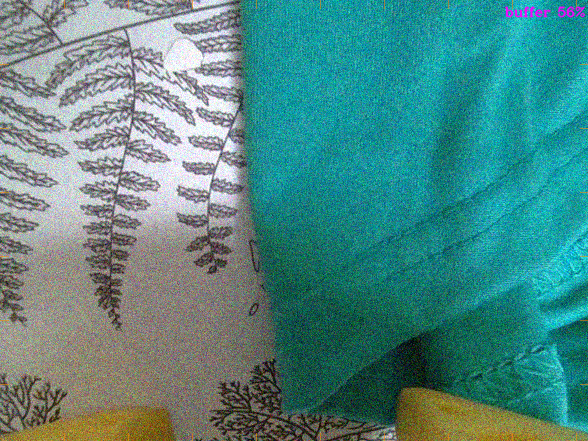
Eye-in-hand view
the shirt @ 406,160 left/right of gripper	right
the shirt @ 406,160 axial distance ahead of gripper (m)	0.017
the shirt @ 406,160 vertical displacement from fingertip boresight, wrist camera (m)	0.052 up
